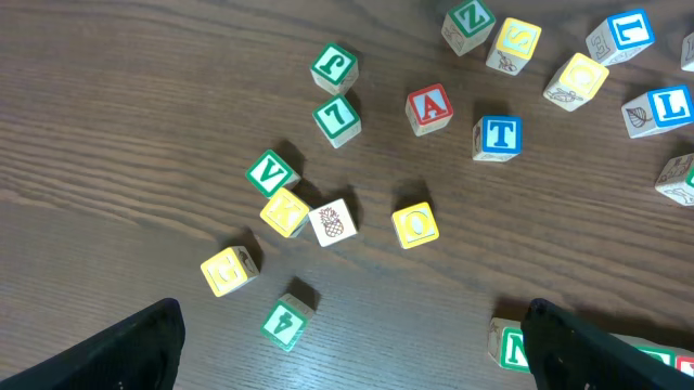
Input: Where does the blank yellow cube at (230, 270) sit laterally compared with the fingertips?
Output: left: 3.7 inches
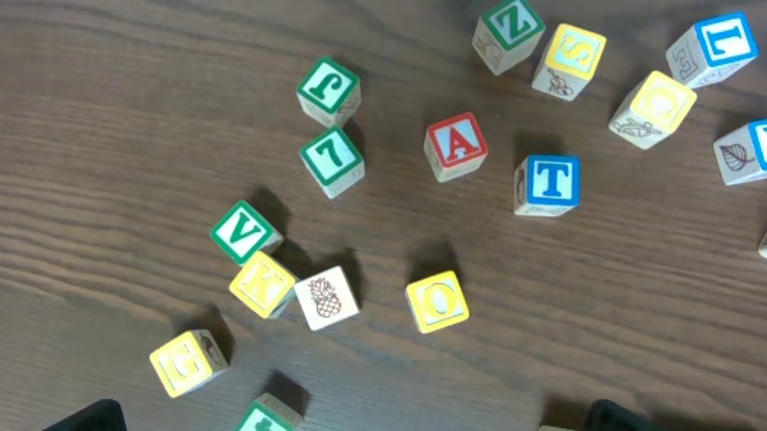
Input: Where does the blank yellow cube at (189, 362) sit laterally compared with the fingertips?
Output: left: 3.7 inches
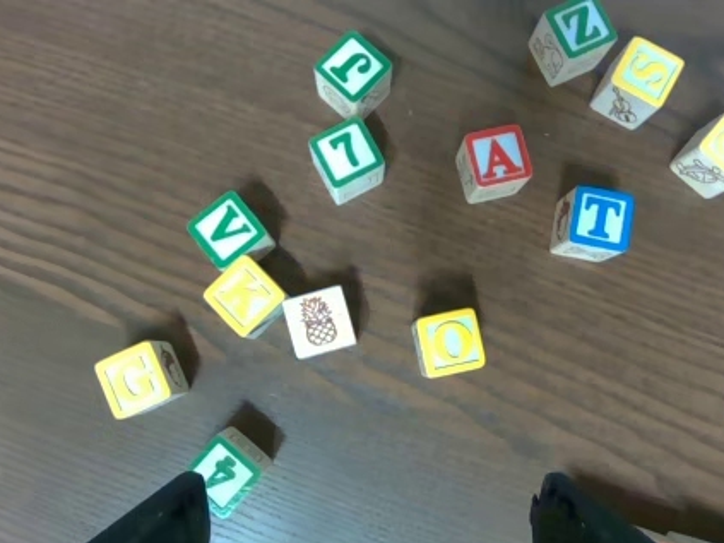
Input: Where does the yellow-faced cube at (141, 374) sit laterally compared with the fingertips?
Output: left: 4.3 inches
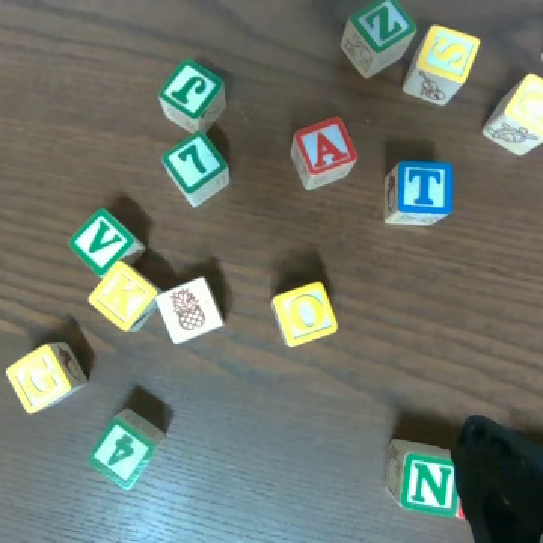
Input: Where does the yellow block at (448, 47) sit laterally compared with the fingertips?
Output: right: 5.5 inches
